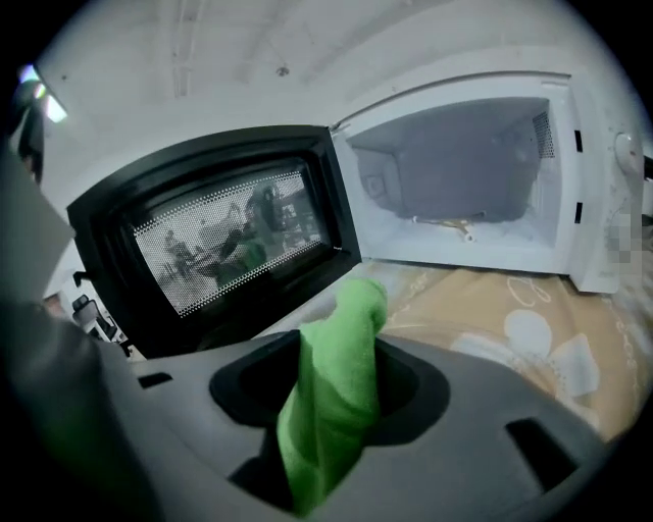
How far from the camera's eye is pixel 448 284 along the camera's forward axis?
0.570 feet

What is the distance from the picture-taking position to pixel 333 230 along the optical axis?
0.237 meters

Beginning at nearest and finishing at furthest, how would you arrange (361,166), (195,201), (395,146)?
(195,201)
(361,166)
(395,146)

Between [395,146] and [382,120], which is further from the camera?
[395,146]

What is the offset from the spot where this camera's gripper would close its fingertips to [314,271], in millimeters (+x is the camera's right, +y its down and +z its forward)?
(-12, -31, 112)

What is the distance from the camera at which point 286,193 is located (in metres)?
0.192

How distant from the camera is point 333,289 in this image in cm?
24.0

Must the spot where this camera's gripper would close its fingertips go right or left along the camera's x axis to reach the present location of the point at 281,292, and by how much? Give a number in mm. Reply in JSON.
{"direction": "left", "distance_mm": 54}

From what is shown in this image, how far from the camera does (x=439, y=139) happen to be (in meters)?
0.248

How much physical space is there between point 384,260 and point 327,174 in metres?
0.179

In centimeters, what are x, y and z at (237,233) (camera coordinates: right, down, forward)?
(-10.6, -2.6, 16.3)

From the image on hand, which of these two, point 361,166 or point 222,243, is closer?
point 222,243

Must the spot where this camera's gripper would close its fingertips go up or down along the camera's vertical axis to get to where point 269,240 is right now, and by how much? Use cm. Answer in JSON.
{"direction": "up", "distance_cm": 7.4}

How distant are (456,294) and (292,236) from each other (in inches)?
8.98

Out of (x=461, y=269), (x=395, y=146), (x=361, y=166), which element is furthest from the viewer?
(x=395, y=146)

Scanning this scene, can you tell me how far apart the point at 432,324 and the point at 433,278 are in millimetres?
86

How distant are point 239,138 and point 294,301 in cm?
21.1

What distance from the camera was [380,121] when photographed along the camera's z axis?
6.21 inches

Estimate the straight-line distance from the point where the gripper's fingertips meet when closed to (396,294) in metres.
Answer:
0.132

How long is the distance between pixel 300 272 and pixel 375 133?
0.238 metres

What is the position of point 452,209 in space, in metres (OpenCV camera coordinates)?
(0.292, -0.110, 0.292)

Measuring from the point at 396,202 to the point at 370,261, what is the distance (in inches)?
8.10

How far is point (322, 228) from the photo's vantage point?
231 mm

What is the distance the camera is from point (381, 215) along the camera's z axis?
33.0 centimetres

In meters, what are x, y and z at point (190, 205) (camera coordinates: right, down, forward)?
(-0.145, -0.054, 0.126)

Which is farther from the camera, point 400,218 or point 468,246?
point 400,218

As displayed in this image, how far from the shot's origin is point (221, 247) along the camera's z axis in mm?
154
